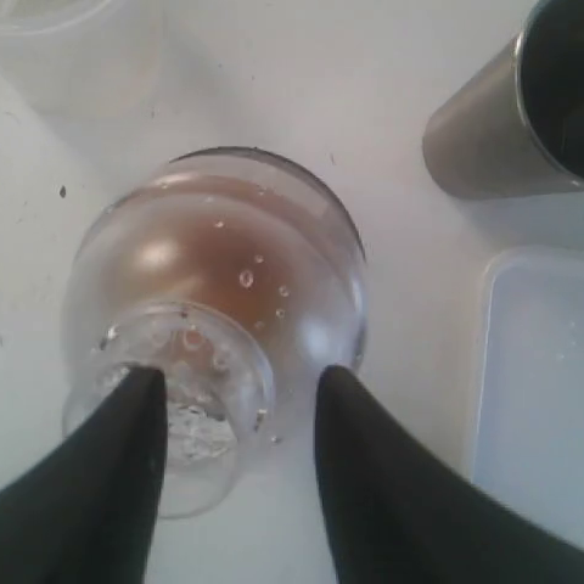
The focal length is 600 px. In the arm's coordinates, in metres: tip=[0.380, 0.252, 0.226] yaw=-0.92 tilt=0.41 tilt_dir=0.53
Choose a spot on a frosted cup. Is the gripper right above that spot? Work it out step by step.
Frosted cup: pixel (82, 57)
Where the gripper would land: (210, 344)
Gap right in the picture ≈ -0.058 m
Gap up in the picture ≈ 0.125 m
Picture right, in the arm's axes = (cos(yaw), sin(yaw)) = (cos(-0.92), sin(-0.92)) = (0.606, -0.796)
Picture up, in the arm's axes = (-sin(yaw), cos(yaw)) = (0.796, 0.606)
Move = gap right × picture right + gap up × picture up = -0.058 × (0.606, -0.796) + 0.125 × (0.796, 0.606) = (0.064, 0.122) m
New position = tip + move = (0.380, 0.252) + (0.064, 0.122) = (0.444, 0.374) m
Distance to move = √(0.064² + 0.122²) = 0.138 m
Lined up (within 0.02 m)? 0.138 ≥ 0.02, so no
